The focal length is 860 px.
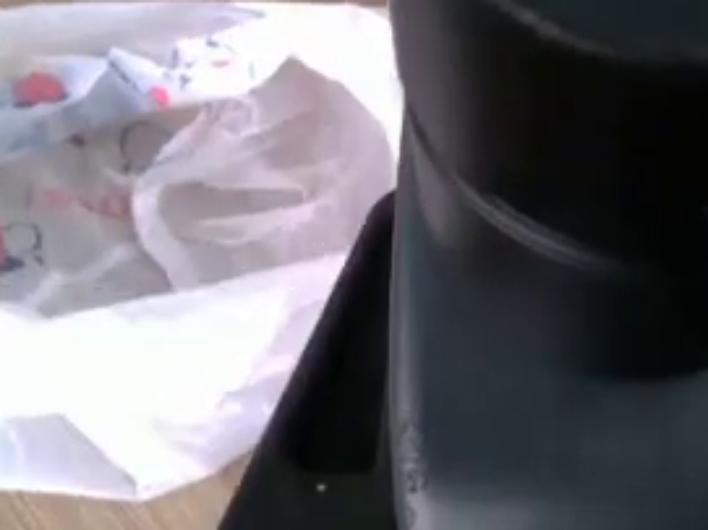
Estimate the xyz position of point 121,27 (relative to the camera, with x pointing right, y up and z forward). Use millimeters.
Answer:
(-115, 120, 445)

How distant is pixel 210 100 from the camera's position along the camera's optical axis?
450mm

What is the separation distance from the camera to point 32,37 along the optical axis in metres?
0.460

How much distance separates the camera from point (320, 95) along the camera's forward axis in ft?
1.342

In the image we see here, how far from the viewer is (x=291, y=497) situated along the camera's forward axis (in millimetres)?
80

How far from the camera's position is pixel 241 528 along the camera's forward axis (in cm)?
7.8

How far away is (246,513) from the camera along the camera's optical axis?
3.12 inches

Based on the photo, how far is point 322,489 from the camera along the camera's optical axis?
3.16 inches

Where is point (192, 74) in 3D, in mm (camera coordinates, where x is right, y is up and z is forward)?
(-79, 95, 436)

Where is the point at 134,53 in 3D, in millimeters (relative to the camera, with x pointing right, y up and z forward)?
(-109, 108, 449)

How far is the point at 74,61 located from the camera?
18.30 inches

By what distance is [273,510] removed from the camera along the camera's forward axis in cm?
7.9
